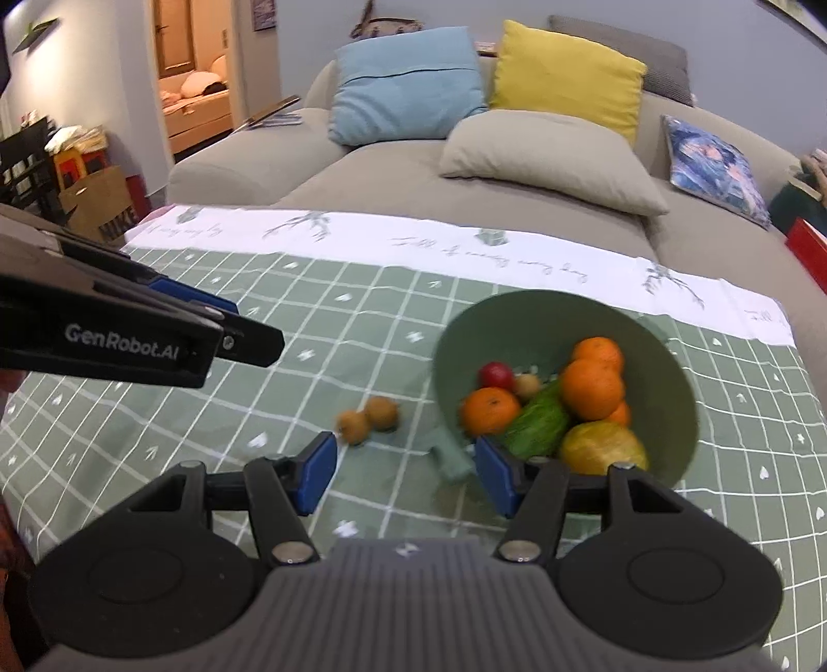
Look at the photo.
- Planning a pinch grasp on the brown fruit at (380,409): how wide is it (inches)? A rough figure will do. Just the number.
= 1
- The cardboard box at (98,201) or the green bowl at (535,327): which one is nearer the camera?
= green bowl
- If you measured from the camera, would the orange at (593,388) or the red fruit at (495,374) be closer?
= orange
